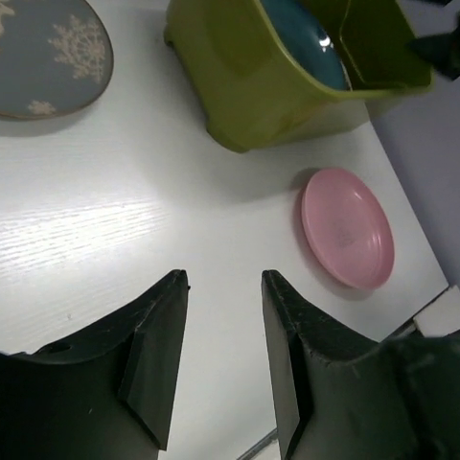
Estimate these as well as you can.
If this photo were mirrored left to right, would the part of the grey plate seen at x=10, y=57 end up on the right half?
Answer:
Yes
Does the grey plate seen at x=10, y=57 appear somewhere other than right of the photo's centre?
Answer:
Yes
